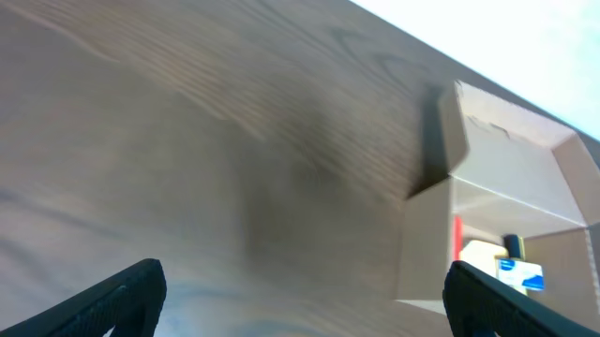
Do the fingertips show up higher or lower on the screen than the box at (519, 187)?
lower
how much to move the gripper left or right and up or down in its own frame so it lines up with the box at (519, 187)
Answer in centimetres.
right 26.3 cm; down 10.9 cm
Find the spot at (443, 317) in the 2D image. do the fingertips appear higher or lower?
higher
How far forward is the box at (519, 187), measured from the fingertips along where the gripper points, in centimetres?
24.8 cm
